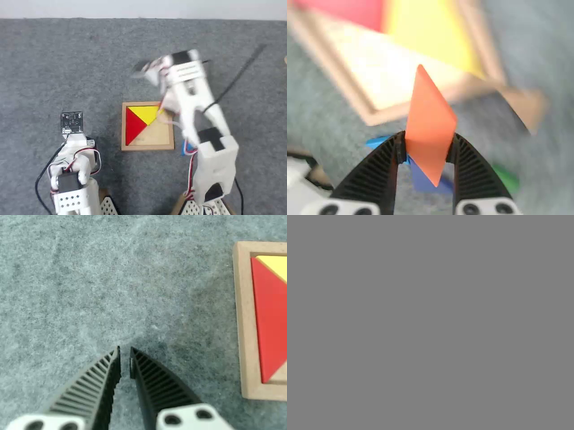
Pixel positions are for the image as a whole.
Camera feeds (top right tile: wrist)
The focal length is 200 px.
* **larger camera distance the spot at pixel column 519, row 65 or the spot at pixel column 490, row 188:** the spot at pixel column 519, row 65
* **nearer to lens (the spot at pixel column 389, row 29 / the spot at pixel column 342, row 198):** the spot at pixel column 342, row 198
* **depth to the spot at pixel column 561, row 78:** 15.5 centimeters
* **the spot at pixel column 562, row 102 camera range:** 16.4 centimeters
